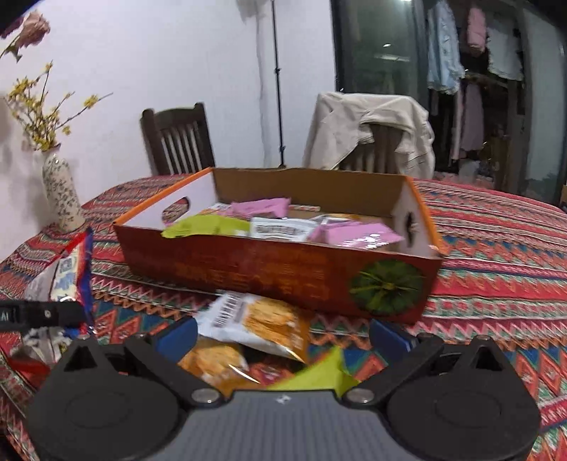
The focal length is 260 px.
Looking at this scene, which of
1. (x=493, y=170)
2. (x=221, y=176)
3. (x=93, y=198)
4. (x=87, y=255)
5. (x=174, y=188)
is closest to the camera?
(x=87, y=255)

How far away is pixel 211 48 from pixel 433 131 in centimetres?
265.3

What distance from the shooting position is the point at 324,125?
3.388 feet

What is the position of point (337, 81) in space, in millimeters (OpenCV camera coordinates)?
(384, -1244, 1558)

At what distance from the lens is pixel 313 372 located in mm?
152

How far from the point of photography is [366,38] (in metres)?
1.38

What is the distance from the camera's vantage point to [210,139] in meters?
1.11

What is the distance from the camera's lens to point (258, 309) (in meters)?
0.20

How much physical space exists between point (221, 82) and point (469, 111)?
2.83 meters

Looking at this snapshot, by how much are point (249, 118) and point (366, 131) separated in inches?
32.09

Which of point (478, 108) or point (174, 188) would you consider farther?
point (478, 108)

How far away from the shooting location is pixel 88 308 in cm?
16.9

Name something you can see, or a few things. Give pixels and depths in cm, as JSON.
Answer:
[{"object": "box", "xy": [269, 273], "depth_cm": 21.7}, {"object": "green pack", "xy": [319, 372], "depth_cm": 15.1}]

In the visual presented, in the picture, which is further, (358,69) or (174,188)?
(358,69)

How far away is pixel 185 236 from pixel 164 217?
0.16m

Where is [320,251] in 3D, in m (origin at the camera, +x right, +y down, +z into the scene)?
(0.026, -0.004, 0.190)

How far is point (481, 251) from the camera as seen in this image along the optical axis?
292 millimetres

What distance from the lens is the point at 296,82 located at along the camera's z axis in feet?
4.98
